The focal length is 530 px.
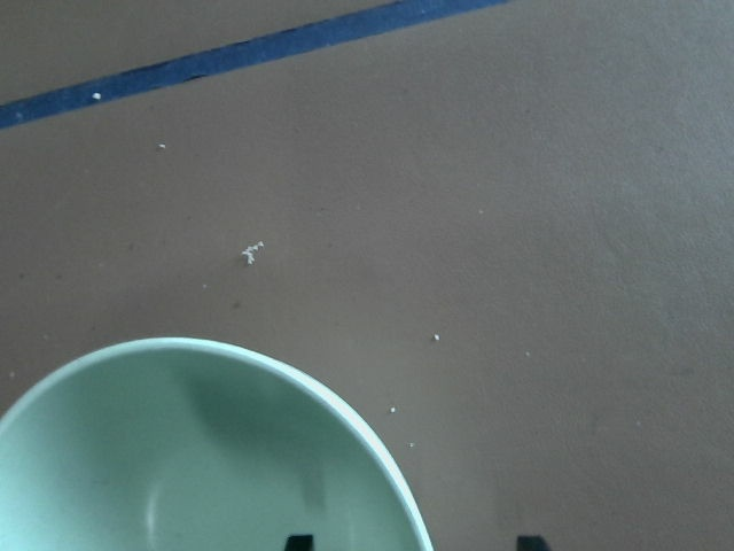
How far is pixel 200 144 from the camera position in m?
0.201

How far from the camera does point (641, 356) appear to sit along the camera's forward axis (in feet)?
0.567

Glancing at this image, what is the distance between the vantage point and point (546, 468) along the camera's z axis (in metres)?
0.176

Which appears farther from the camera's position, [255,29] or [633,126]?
[255,29]

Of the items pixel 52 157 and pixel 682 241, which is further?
pixel 52 157

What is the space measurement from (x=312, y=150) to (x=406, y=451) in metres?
0.112

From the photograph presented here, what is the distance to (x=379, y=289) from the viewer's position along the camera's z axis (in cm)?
18.8

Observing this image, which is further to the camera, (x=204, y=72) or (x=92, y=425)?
(x=204, y=72)

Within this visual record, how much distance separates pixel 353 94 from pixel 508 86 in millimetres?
55

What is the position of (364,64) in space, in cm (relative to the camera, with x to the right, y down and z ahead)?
(-0.2, -7.6, 19.3)

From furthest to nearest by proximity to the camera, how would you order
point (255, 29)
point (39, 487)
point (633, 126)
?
point (255, 29) > point (633, 126) > point (39, 487)

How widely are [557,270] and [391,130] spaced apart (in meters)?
0.076

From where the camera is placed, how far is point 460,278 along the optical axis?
0.183 metres

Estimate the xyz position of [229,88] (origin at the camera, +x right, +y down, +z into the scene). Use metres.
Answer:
(-0.052, -0.070, 0.201)

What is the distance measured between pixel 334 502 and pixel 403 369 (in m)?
0.049

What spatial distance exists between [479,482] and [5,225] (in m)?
0.207

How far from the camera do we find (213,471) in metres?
0.184

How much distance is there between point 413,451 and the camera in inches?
7.20

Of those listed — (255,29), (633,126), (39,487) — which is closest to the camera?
(39,487)

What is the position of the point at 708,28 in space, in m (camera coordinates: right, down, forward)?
(0.113, -0.082, 0.175)

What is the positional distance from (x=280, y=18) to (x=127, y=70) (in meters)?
0.064

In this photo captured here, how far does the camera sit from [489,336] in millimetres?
181

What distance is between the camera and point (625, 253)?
6.91 inches
